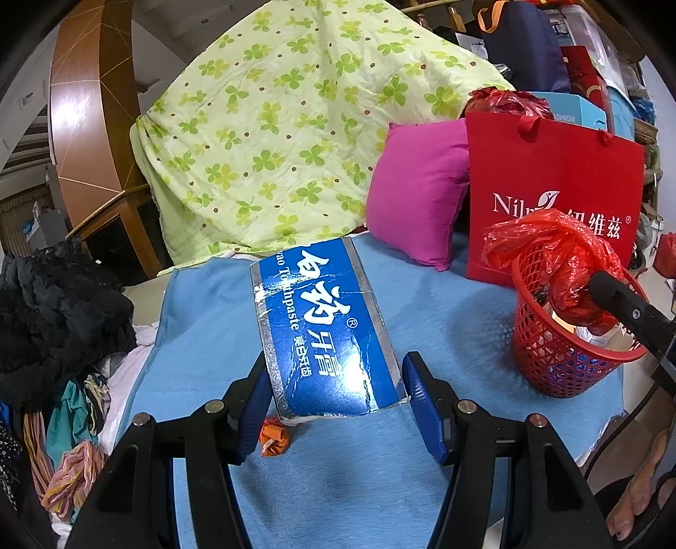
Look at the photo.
Is the surface at (442, 470) in excess of 100 mm from the lens? Format: JSON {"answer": true}
What's the range from the camera to the surface at (180, 303) (mm)? Format: JSON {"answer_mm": 659}
What distance separates the surface at (298, 150) from the surface at (180, 303) (mm)? Format: JSON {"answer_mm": 747}
Find the distance between the surface at (275, 189) and the camera. Give it in mm. Format: JSON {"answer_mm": 982}
Which is at a greater distance from the camera, the surface at (265, 441) or the surface at (298, 150)? Format: JSON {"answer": "surface at (298, 150)"}
Depth estimate for the surface at (329, 66), please. Give it in mm. Format: JSON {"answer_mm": 749}
Taking 300 mm as the threshold, is the surface at (360, 81) beyond it from the camera? Format: JSON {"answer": true}
